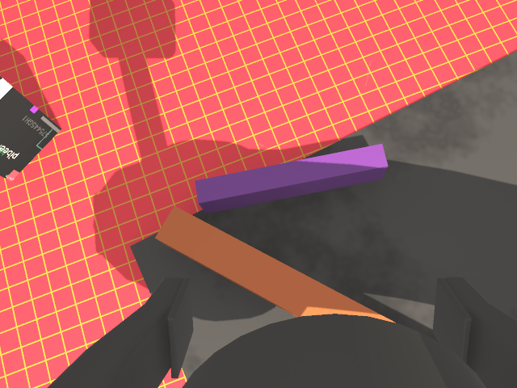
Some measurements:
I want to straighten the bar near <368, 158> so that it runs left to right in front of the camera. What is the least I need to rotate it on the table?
10°

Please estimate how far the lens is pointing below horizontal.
73°

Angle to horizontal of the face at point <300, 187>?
90°

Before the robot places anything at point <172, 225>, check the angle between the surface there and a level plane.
0°

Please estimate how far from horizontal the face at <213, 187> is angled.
0°

